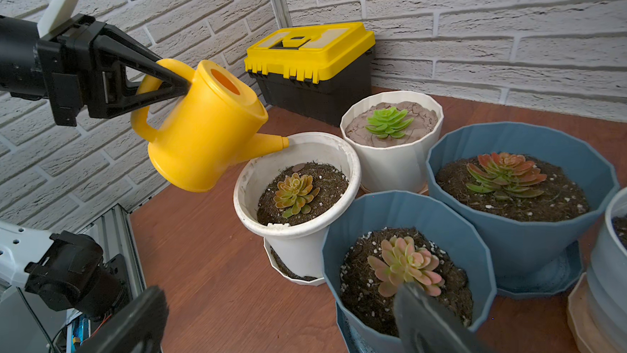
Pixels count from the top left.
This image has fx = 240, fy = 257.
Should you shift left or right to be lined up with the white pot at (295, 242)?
Right for the white pot at (295, 242).
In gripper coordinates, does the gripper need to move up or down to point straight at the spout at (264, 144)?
In the gripper's frame, the vertical direction toward the spout at (264, 144) is down.
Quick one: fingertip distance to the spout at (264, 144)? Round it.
It's 25 cm.
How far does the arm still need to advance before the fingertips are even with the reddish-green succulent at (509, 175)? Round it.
The reddish-green succulent at (509, 175) is 15 cm ahead.
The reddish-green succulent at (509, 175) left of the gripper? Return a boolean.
False
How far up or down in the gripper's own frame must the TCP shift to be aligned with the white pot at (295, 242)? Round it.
The up/down move of the end effector in its own frame that lines it up with the white pot at (295, 242) is 11 cm down.
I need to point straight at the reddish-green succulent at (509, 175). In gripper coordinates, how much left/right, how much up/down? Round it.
You'd move 23 cm to the right and 3 cm down.
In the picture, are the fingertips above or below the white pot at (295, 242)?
In the picture, the fingertips are below the white pot at (295, 242).
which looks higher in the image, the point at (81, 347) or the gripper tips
The gripper tips are higher in the image.
